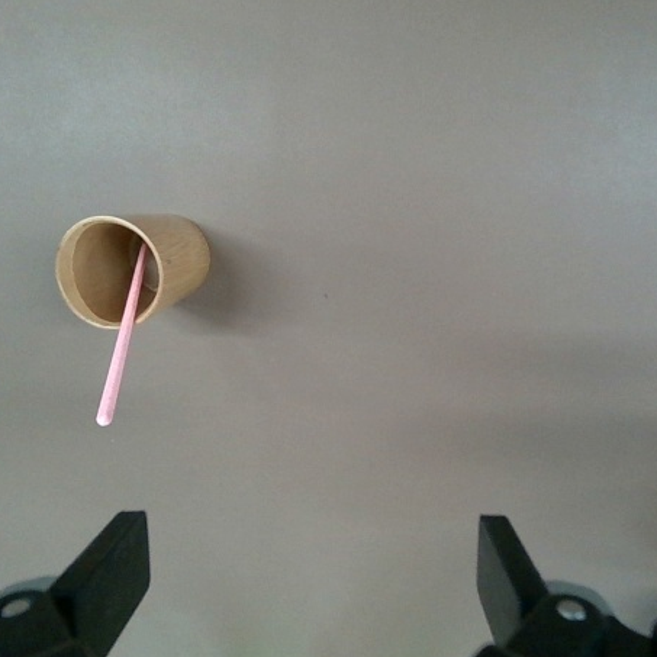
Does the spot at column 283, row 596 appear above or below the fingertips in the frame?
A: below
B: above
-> A
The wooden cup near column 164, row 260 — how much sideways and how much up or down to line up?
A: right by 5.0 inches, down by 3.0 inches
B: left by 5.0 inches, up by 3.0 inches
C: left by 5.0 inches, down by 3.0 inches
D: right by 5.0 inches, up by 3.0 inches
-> B
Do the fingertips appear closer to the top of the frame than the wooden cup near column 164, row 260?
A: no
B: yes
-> A
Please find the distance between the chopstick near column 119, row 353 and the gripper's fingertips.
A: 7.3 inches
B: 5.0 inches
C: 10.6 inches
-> C
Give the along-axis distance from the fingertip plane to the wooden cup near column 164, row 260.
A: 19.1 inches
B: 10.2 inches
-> B
